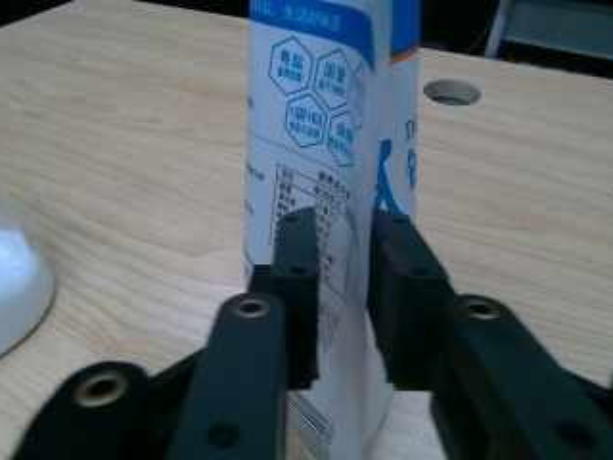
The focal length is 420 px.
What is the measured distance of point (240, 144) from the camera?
0.324m

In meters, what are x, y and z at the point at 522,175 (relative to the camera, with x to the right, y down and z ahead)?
(0.150, -0.038, 0.288)

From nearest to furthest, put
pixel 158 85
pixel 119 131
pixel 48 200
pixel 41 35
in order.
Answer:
pixel 48 200
pixel 119 131
pixel 158 85
pixel 41 35

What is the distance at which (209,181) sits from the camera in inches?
11.52

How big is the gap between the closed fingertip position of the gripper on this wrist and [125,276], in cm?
16.6

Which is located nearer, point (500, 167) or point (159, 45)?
point (500, 167)

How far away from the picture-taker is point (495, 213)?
0.262m

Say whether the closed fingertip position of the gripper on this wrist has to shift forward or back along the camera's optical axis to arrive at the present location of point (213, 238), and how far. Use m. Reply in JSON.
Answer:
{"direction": "forward", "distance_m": 0.140}

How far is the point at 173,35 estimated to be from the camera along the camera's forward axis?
1.588 feet

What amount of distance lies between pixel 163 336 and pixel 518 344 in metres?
0.181

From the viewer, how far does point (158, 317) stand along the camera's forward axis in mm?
215

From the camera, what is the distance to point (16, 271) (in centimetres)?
19.5

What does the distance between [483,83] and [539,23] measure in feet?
4.029

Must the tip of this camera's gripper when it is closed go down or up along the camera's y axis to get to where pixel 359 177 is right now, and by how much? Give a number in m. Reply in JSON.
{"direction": "up", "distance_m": 0.019}

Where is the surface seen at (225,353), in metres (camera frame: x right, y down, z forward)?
(-0.012, 0.018, 0.061)

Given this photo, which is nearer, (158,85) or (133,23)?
(158,85)

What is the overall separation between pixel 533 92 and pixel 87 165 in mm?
378

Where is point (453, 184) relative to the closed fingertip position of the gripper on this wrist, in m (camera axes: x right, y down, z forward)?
(0.091, -0.037, 0.171)

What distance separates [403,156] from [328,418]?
0.075 m

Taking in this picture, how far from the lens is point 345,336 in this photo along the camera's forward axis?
0.328 ft

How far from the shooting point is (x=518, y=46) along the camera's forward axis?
4.581ft

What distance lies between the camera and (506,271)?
9.05 inches

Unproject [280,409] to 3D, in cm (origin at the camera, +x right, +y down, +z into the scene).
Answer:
(-0.3, 2.4, 5.5)

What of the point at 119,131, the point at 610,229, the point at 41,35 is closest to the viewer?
the point at 610,229

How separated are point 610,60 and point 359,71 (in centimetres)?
158.4

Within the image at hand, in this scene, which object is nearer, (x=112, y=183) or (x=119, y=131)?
(x=112, y=183)

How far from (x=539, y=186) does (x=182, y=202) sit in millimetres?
239
